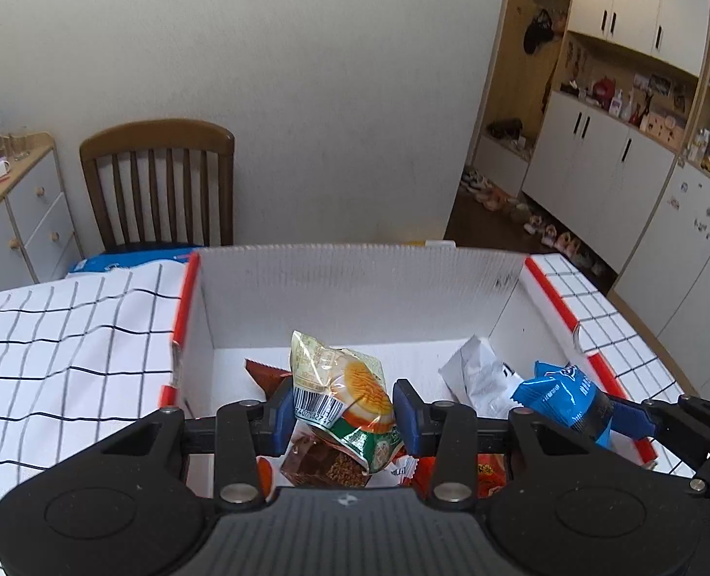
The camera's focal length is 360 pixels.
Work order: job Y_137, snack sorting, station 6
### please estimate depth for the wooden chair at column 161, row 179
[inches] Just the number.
33

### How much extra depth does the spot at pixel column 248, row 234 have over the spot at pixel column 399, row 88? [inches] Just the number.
6

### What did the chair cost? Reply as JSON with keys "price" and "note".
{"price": null, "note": "can't tell the price from the photo"}

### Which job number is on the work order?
The job number is Y_137.

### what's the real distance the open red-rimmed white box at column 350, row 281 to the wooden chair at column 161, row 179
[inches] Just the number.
32

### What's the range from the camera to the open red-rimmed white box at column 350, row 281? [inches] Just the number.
11

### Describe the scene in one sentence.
A gripper holds a green and yellow snack packet over an open white box of packaged items on a checked tablecloth, with a chair and white cabinets behind.

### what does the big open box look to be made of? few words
Cardboard, by the look of it

